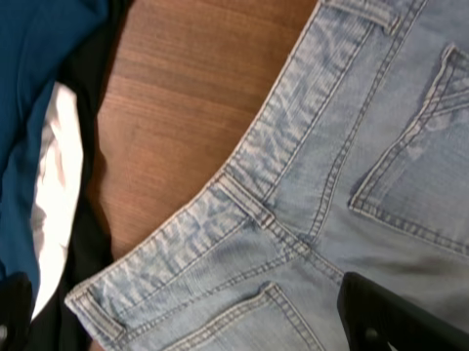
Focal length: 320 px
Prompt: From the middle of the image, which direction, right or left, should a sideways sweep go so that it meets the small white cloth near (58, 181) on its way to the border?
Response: left

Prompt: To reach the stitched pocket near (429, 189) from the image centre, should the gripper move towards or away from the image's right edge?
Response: towards

